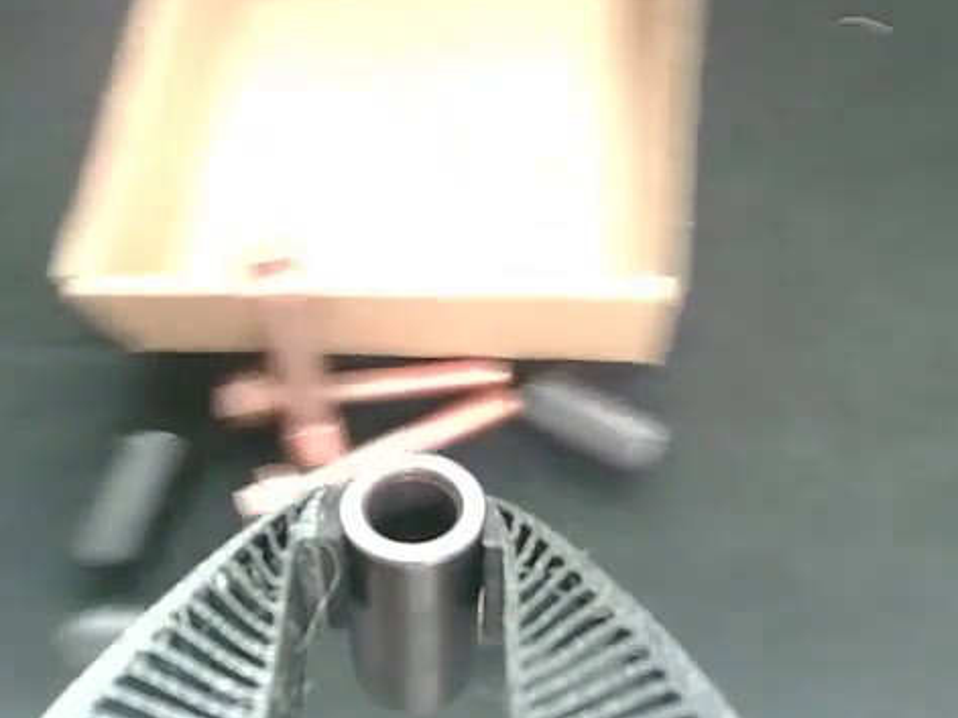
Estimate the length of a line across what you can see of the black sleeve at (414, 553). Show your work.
True span ≈ 4.0 cm
Edge pixels: (412, 458), (418, 715)
Span in the image = sqrt((418 - 412)^2 + (715 - 458)^2) = 257 px
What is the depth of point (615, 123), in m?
0.289
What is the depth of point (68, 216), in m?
0.301
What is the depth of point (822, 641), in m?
0.228
